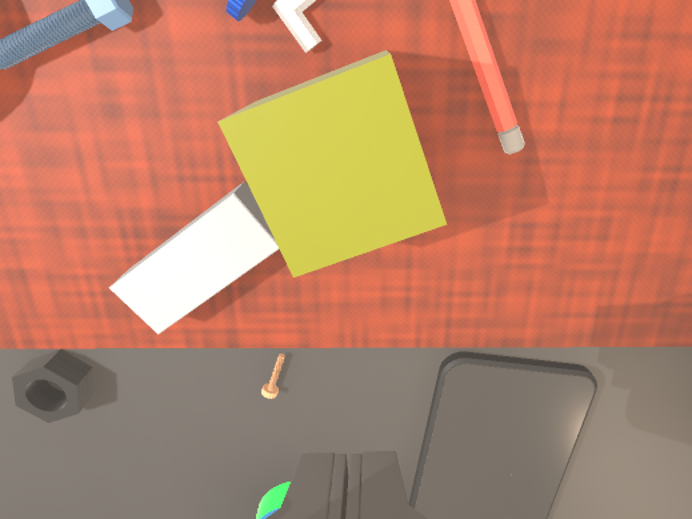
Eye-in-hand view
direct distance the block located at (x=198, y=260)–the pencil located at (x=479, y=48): 12.2 centimetres.
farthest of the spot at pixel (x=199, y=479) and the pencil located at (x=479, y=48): The spot at pixel (x=199, y=479).
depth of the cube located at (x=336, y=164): 14.3 centimetres.
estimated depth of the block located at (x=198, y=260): 19.1 centimetres.
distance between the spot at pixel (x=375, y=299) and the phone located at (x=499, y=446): 9.5 centimetres.
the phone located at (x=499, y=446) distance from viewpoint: 23.4 centimetres.
